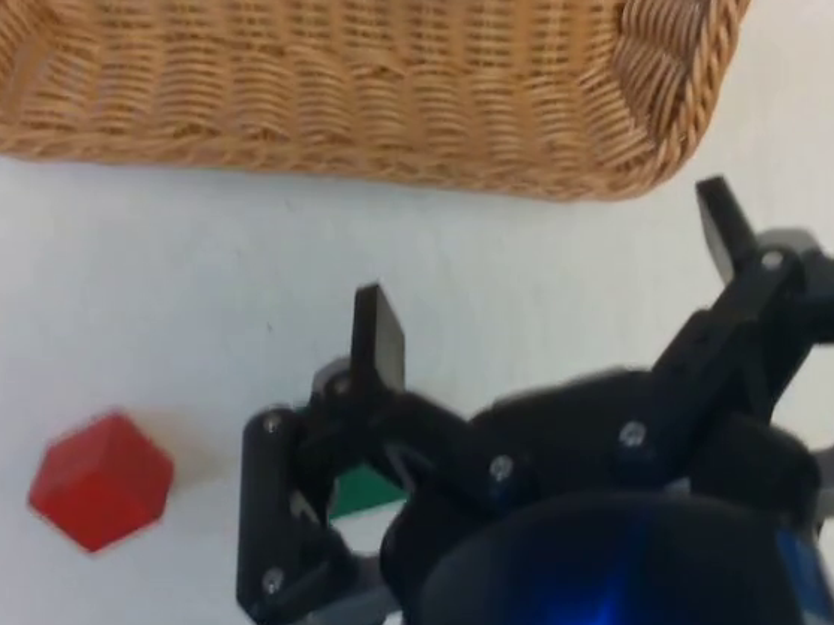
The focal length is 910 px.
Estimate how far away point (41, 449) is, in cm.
51.5
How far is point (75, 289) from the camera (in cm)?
45.3
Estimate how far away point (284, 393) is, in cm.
50.0
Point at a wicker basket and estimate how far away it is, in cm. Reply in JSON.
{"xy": [543, 97], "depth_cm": 38.4}
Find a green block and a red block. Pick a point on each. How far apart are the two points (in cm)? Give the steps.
Green block: at (363, 489), depth ≈ 47.7 cm
Red block: at (102, 485), depth ≈ 46.5 cm
Gap across the image ≈ 13.2 cm
Depth gap = 47.7 − 46.5 = 1.2 cm
Straight-line distance = √(gap across the image² + depth gap²) = √(13.2² + 1.2²) = 13.3 cm
